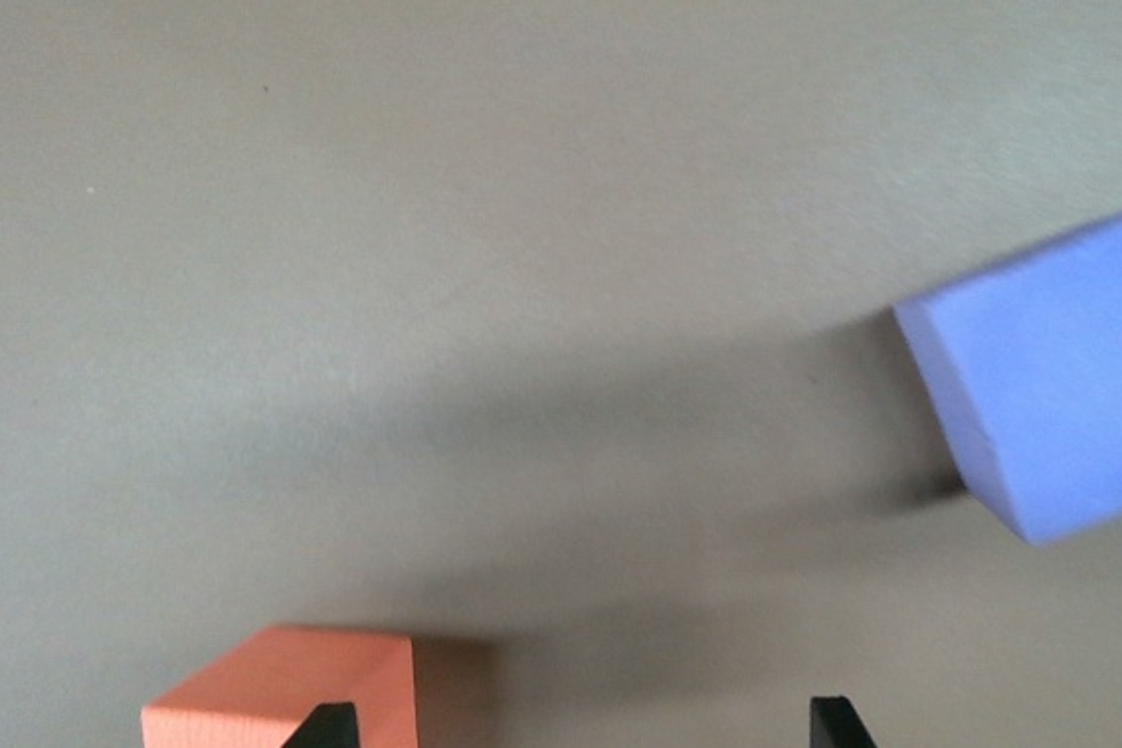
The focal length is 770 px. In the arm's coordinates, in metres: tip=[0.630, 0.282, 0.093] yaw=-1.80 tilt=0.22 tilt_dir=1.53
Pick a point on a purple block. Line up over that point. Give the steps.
Purple block: at (1079, 369)
Going straight down, the gripper lands at: (661, 567)
Gap right in the picture: about 0.103 m
Gap up in the picture: about 0.070 m
Picture right, in the arm's axes = (cos(yaw), sin(yaw)) = (cos(-1.80), sin(-1.80)) = (-0.227, -0.974)
Picture up, in the arm's axes = (-sin(yaw), cos(yaw)) = (0.974, -0.227)
Move = gap right * picture right + gap up * picture up = 0.103 * (-0.227, -0.974) + 0.070 * (0.974, -0.227) = (0.045, -0.116) m
New position = tip + move = (0.630, 0.282) + (0.045, -0.116) = (0.675, 0.166) m
Length of the move = sqrt(0.045^2 + (-0.116)^2) = 0.124 m
Already lined up (within 0.02 m)? 0.124 >= 0.02, so no
